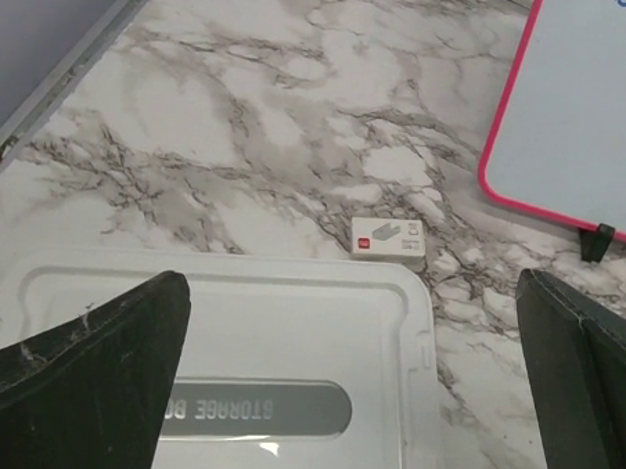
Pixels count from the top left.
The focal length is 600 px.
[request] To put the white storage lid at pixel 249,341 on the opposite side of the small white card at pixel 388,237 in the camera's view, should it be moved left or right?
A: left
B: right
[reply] B
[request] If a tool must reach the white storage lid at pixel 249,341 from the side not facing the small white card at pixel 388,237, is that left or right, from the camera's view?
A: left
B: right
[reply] A
